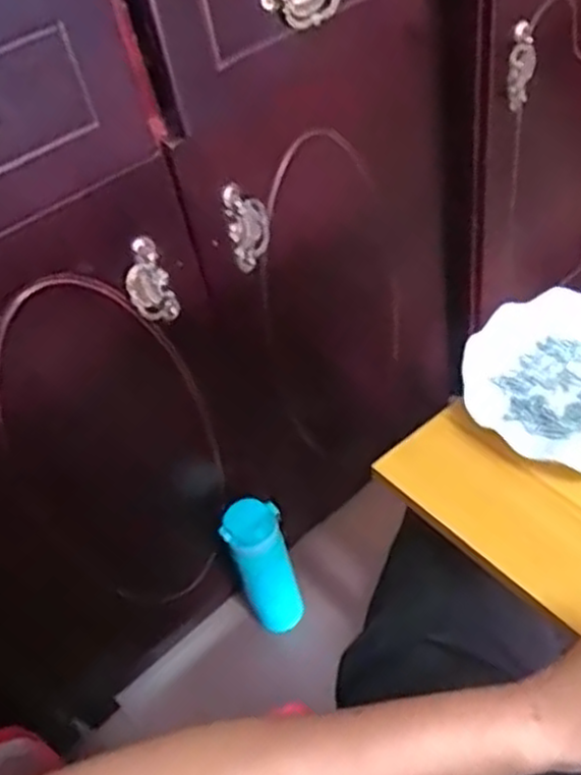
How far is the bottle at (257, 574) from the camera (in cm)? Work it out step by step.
Edges: (244, 498), (280, 634)
Real span ≈ 17.5 cm
Span in the image = √((280 − 244)² + (634 − 498)²) = 141 px
Focal length ≈ 770 px
Distance from the camera = focal length × real span / span in the image = 770 × 17.5 / 141 = 95.6 cm
